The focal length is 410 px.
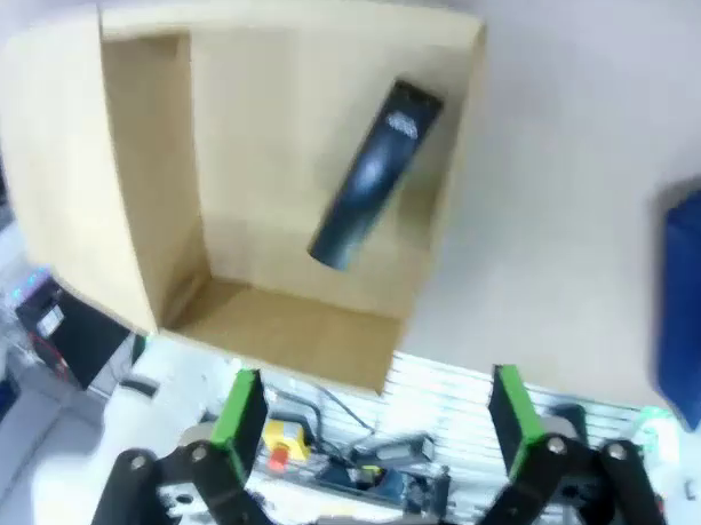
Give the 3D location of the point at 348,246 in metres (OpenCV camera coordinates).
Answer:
(-0.001, -0.009, 0.242)

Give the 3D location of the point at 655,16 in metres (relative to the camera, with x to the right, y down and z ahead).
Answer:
(0.177, -0.145, 0.160)

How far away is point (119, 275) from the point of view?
272mm

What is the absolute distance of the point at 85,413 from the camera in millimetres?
3116

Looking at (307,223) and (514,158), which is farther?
(307,223)

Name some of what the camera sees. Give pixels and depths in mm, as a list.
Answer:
- box (152,195): 254 mm

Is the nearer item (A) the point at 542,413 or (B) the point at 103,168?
(B) the point at 103,168

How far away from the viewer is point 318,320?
0.323 metres

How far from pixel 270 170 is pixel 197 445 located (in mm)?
217

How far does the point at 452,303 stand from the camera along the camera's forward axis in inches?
12.52

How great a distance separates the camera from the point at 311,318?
32.4 centimetres

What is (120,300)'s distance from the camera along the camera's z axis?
29.2 centimetres

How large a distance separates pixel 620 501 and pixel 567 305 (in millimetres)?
250

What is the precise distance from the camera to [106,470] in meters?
0.312

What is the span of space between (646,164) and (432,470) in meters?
0.701

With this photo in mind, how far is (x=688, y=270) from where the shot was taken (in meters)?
0.206

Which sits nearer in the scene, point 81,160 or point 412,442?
point 81,160

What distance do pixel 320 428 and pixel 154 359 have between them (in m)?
0.359
